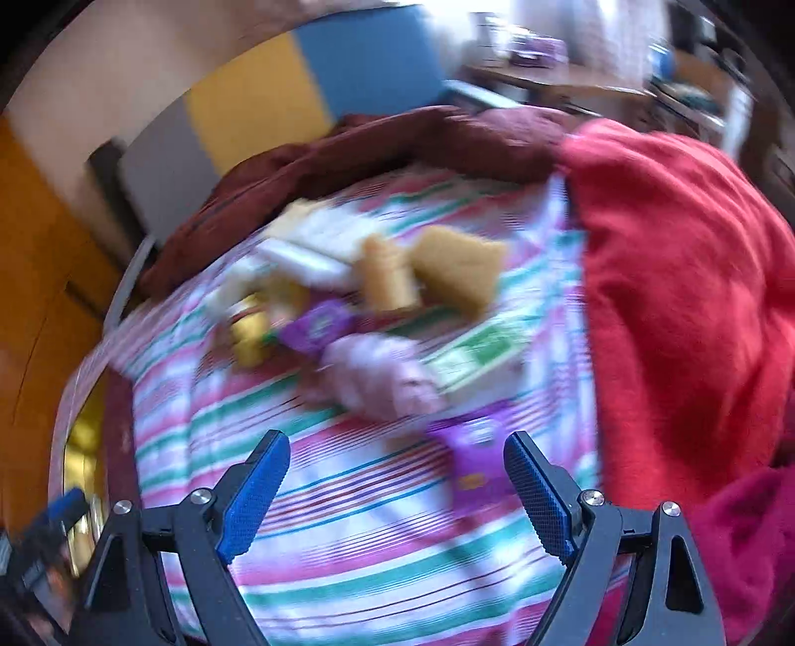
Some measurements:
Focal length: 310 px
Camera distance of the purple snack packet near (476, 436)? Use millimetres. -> 177 millimetres
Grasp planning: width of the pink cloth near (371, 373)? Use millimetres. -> 61 millimetres
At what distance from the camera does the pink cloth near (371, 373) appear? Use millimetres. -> 211 millimetres
